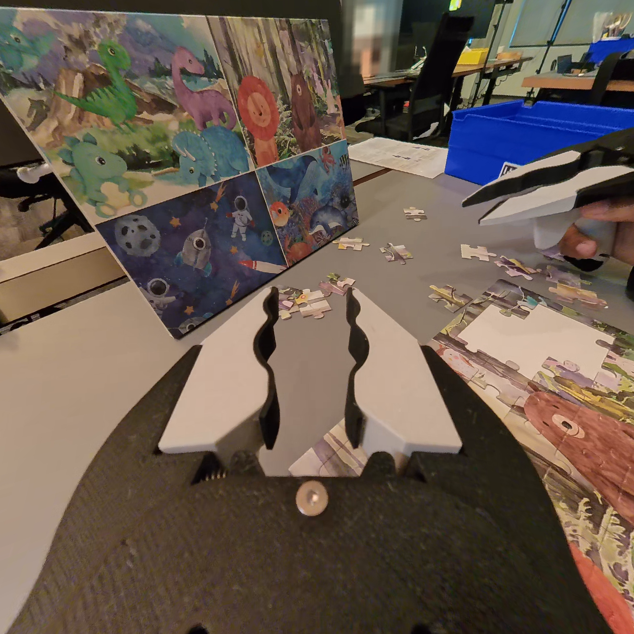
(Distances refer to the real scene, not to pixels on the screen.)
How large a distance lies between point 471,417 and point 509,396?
0.567 ft

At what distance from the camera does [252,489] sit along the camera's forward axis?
0.051 m

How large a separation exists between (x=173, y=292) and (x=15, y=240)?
256.8 cm

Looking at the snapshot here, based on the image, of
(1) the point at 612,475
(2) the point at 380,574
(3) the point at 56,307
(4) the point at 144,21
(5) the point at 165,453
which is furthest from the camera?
(3) the point at 56,307

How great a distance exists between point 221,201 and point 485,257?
1.033ft

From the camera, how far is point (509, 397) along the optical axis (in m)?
0.201

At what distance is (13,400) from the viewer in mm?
214

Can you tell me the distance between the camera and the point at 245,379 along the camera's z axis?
3.17 inches

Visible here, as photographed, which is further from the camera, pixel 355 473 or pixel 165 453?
pixel 355 473

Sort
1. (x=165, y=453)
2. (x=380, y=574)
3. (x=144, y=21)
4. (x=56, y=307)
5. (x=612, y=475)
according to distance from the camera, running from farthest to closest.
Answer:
(x=56, y=307)
(x=144, y=21)
(x=612, y=475)
(x=165, y=453)
(x=380, y=574)

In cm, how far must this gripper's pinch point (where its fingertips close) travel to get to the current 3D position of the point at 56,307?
32.9

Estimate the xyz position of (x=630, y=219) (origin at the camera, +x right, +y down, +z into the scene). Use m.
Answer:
(0.256, -0.079, 0.217)

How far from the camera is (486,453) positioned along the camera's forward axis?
6.2 centimetres

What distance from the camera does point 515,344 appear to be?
23.6 centimetres

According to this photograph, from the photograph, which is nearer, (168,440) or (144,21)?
(168,440)

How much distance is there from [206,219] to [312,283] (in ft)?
0.413

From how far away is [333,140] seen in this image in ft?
1.088

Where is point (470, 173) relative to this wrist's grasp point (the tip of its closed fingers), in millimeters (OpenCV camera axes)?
(291, -259, 353)

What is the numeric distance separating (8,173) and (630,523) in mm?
2213

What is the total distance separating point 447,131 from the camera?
121.47 inches

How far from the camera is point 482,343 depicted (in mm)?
239

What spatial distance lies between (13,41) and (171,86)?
0.084m

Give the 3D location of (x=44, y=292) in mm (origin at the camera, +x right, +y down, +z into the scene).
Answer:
(-321, -29, 314)

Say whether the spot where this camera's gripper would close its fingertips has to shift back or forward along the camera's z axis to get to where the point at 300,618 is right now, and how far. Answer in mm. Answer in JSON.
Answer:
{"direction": "back", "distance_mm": 115}

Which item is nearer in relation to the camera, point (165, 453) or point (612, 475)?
point (165, 453)

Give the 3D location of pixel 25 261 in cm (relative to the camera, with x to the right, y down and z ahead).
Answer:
(-39.4, -7.5, 35.9)

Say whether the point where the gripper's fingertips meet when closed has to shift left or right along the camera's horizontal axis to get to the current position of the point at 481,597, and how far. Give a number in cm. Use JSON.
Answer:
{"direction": "right", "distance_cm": 2.4}
